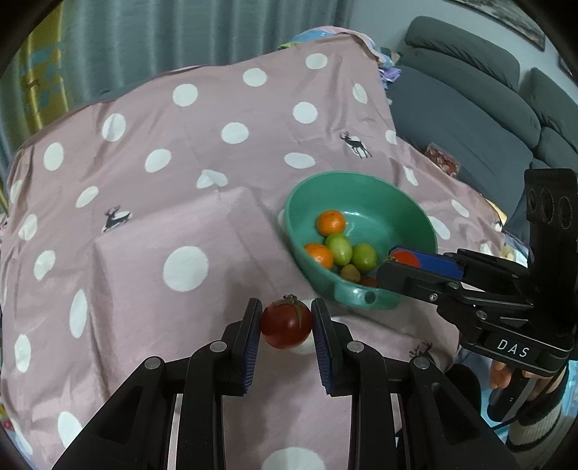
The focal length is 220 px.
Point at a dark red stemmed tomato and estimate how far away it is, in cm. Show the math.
Location: (285, 327)
Opposite edges: (273, 301), (299, 345)
Apparent size = sqrt((299 - 273)^2 + (345 - 301)^2) = 51 px
Real size: about 2.6 cm
Distance = focal length * real size / apparent size = 220 * 2.6 / 51 = 11.2 cm
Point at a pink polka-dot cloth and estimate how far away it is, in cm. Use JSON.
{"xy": [180, 180], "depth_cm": 39.1}
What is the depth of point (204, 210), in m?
0.325
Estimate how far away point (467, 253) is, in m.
0.137
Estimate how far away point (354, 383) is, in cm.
6.5
